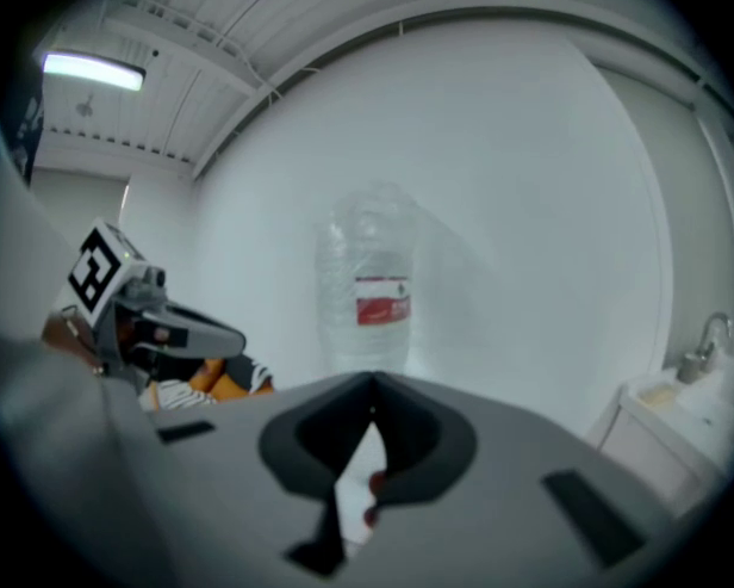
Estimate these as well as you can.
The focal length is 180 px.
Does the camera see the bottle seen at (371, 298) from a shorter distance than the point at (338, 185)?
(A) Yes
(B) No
A
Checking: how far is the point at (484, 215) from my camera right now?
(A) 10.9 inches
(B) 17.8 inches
B
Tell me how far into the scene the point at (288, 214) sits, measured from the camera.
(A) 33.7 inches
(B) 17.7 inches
A
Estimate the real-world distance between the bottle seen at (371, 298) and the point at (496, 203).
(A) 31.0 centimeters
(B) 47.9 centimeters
B
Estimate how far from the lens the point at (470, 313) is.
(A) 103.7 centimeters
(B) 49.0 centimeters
B
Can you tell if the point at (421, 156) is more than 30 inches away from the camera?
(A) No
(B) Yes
A
